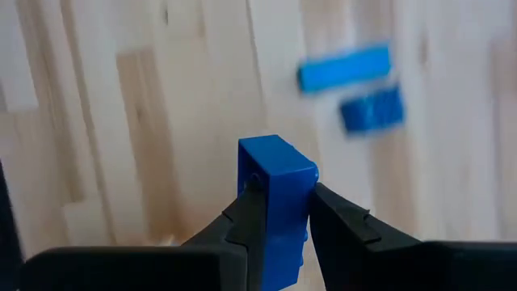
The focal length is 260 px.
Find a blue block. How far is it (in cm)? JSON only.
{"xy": [363, 65], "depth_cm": 21.8}
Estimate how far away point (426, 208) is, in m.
0.24
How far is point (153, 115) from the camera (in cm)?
25.2
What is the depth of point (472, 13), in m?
0.22
